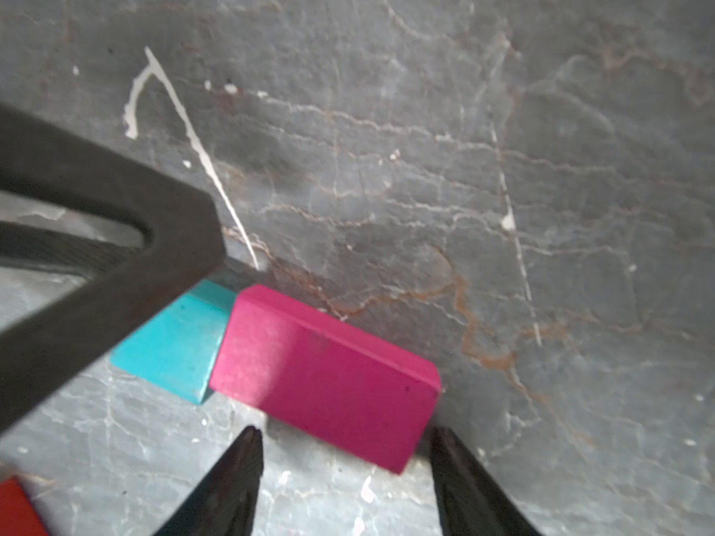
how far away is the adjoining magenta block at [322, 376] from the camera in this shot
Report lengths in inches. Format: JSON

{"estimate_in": 3.2}

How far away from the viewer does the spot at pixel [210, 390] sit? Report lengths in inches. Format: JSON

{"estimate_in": 3.4}

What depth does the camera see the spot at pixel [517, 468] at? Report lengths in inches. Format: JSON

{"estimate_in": 3.8}

